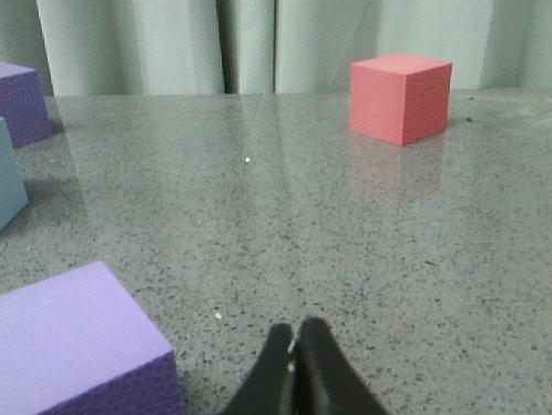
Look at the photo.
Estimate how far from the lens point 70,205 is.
380 millimetres

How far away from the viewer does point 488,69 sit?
598 millimetres

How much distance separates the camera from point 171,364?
155 millimetres

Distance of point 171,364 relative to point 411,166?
300 millimetres

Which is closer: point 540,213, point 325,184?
point 540,213

